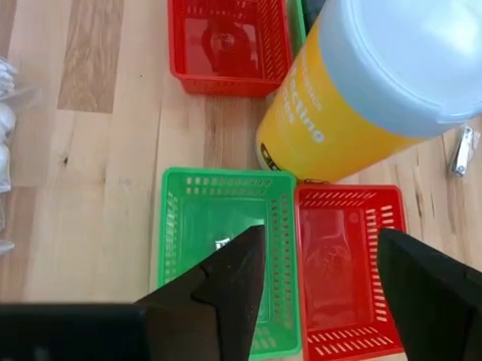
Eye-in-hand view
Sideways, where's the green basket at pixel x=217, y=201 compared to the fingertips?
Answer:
Left 8.4 cm.
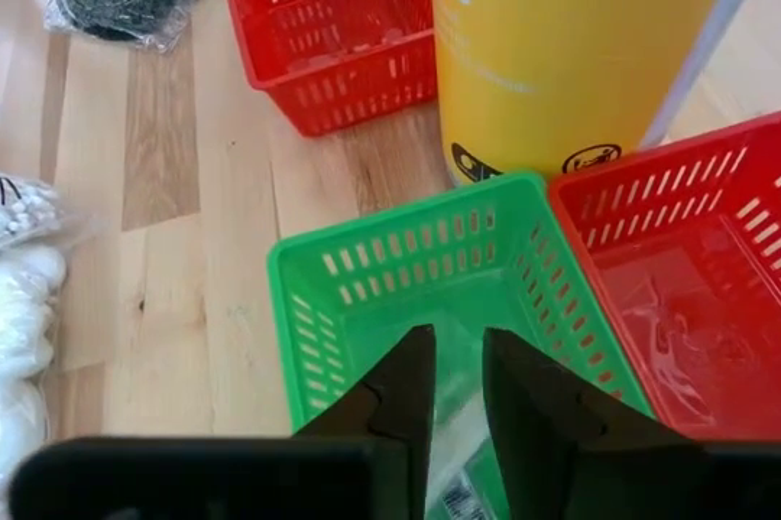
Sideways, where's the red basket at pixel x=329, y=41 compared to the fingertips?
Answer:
Left 6.8 cm.
